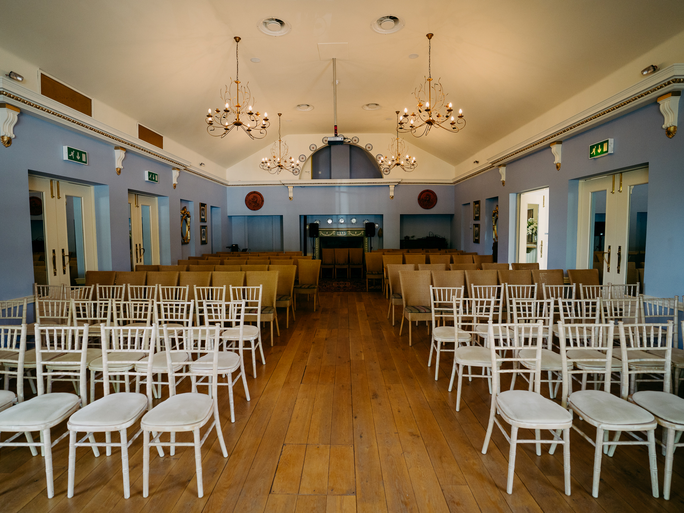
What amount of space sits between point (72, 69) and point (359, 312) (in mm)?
5831

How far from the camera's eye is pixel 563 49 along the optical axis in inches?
188

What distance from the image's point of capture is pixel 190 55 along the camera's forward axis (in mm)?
5544

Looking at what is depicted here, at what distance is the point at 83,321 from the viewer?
4.18 meters

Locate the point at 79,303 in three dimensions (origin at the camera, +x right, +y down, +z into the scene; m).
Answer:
(-3.01, 0.55, 3.98)

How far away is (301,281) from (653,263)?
549cm

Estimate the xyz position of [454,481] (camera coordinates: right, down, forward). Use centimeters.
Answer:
(70, 139, 217)

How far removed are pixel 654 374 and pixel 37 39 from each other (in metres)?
7.94

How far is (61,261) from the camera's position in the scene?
5.57m

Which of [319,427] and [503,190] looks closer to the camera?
[319,427]

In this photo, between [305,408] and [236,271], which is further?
[236,271]

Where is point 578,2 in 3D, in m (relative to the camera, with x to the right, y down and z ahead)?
(2.68, -2.87, 3.98)

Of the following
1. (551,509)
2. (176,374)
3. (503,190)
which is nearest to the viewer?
(551,509)

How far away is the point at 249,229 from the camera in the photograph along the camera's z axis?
13.3 meters

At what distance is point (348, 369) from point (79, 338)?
2947mm

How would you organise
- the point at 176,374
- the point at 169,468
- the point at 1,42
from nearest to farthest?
the point at 169,468 → the point at 176,374 → the point at 1,42

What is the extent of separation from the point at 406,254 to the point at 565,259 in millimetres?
3429

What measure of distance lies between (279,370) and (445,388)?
179 cm

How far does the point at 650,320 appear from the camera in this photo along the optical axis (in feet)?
13.7

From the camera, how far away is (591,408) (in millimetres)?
2061

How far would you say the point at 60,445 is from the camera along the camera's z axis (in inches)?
99.7

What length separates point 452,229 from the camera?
12.6m

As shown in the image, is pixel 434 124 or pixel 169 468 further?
pixel 434 124
